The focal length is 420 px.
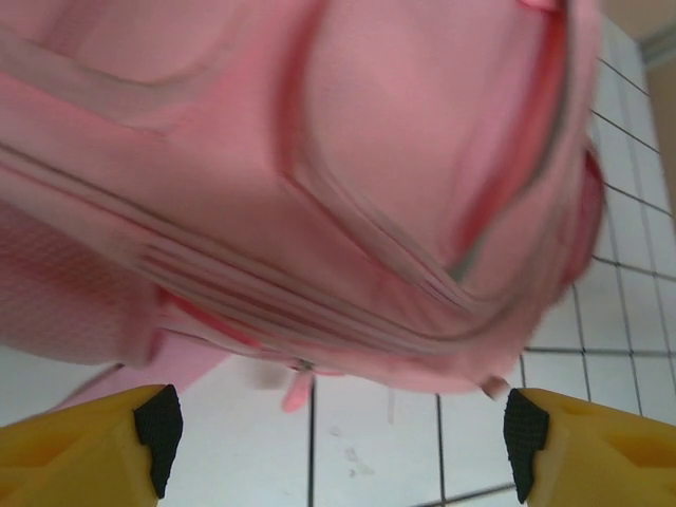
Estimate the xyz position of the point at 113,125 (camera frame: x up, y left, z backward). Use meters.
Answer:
(0.036, 0.062, -0.115)

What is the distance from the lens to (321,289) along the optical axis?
0.475 ft

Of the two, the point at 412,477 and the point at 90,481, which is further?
the point at 412,477

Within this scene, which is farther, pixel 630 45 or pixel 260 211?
pixel 630 45

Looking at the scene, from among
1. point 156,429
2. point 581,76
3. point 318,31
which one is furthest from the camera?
point 581,76

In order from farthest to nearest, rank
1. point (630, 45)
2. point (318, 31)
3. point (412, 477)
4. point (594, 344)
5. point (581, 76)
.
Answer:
point (630, 45) → point (594, 344) → point (412, 477) → point (581, 76) → point (318, 31)

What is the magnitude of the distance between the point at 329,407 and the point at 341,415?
1.0cm

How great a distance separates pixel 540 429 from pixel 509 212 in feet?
0.382

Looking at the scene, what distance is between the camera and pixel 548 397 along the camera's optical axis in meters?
0.084

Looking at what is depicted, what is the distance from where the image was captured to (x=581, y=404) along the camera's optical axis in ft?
0.269

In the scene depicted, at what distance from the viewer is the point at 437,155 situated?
0.546 ft

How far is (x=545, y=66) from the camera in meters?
0.196

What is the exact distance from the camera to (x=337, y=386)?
0.808ft

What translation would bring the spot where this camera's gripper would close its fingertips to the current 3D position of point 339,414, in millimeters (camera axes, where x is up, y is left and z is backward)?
(-58, -1, -149)

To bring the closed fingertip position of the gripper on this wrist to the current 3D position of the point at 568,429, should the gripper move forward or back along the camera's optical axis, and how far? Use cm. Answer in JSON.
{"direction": "back", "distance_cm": 2.2}

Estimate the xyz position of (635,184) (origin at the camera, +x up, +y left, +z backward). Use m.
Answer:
(0.096, -0.402, -0.556)

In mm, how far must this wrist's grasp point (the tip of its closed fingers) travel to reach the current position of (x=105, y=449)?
47

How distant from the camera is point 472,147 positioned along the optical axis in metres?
0.178

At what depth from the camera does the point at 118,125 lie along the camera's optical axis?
0.381ft

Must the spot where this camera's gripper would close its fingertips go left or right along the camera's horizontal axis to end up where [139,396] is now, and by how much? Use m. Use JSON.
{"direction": "left", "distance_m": 0.041}

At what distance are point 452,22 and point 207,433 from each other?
21.5 cm

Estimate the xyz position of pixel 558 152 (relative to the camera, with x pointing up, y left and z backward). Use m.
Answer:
(0.046, -0.100, -0.186)

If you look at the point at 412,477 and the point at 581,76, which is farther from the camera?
the point at 412,477

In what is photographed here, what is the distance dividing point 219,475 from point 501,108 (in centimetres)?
21.7

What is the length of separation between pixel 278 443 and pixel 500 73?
0.212 m

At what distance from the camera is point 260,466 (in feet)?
0.696

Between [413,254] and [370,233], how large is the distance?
1.8 cm
